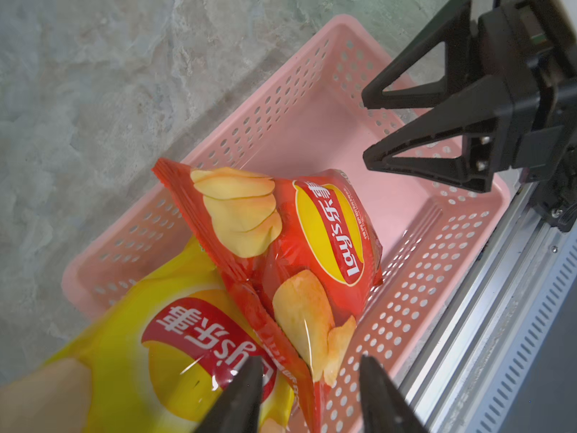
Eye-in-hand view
(1) Distance the end effector must still advance to draw even with the red bag at [287, 236] in centimeters?
Solution: 7.0 centimetres
(2) You're trying to reach the red bag at [287, 236]. Move left or right?
Solution: left
(3) how much sideways and how much vertical for the gripper to target the pink basket at [301, 128]
Report lengths in centimeters.
Solution: left 1.3 centimetres; up 5.4 centimetres
